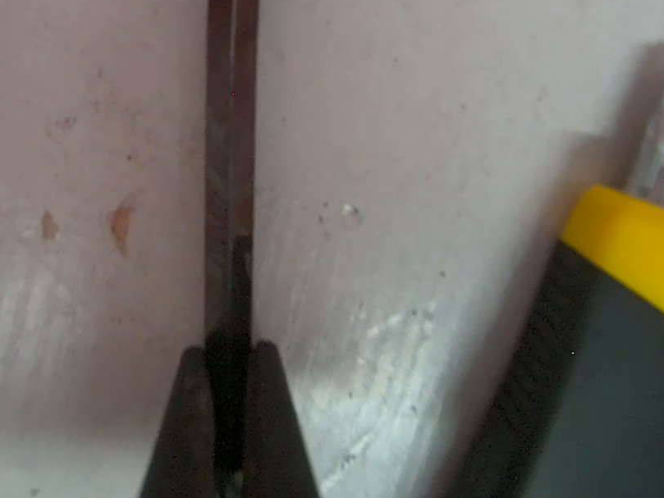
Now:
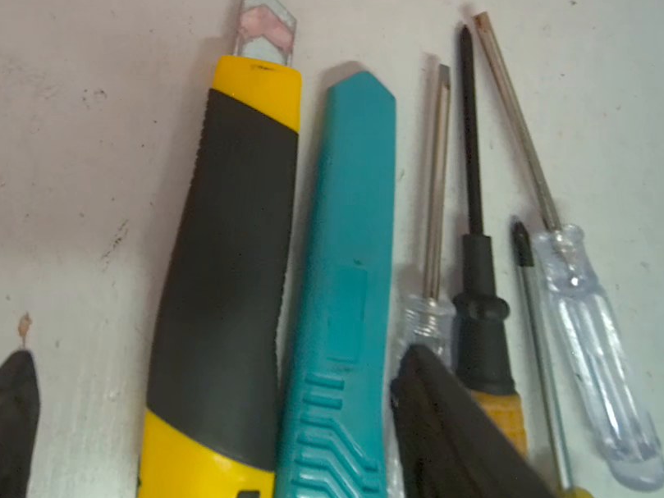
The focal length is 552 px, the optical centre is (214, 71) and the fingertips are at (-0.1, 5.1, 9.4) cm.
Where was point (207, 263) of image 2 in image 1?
out of view
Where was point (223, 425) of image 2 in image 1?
out of view
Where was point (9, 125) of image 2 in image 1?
[182, 249]
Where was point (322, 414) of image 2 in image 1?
out of view
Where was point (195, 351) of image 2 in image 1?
out of view
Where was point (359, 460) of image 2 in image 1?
out of view
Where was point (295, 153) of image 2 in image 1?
out of view
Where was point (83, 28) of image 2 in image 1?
[334, 85]
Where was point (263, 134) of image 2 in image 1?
out of view
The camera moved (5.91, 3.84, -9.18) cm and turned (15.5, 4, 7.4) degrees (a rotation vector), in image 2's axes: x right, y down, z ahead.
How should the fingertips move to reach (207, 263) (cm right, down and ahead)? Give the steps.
Match in image 1: out of view, so can't triangulate
Depth by eye ≈ 16.0 cm
Right of the camera ≈ -0.2 cm
Down from the camera ≈ 5.2 cm
Offset = (right, down, depth) − fingertips = (-0.2, 5.2, 16.0) − (-0.1, 5.1, 9.4) = (-0.1, 0.1, 6.6) cm
Would closing now pinch that exact spot? no
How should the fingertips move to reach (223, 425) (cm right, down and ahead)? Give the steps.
Match in image 1: out of view, so can't triangulate
Depth by eye ≈ 15.2 cm
Right of the camera ≈ 0.3 cm
Down from the camera ≈ 9.1 cm
Offset = (right, down, depth) − fingertips = (0.3, 9.1, 15.2) − (-0.1, 5.1, 9.4) = (0.4, 4.0, 5.8) cm
Would closing now pinch that exact spot? no
